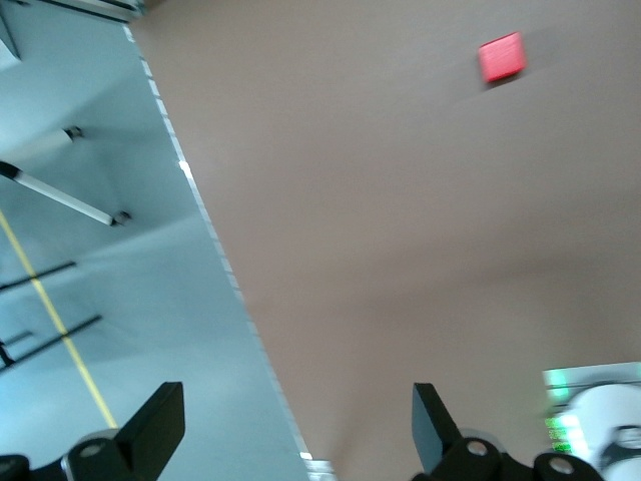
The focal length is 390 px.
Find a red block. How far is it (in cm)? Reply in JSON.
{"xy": [502, 55], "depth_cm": 52.8}
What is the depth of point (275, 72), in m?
0.692
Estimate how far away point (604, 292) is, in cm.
61.7
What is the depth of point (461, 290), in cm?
69.7
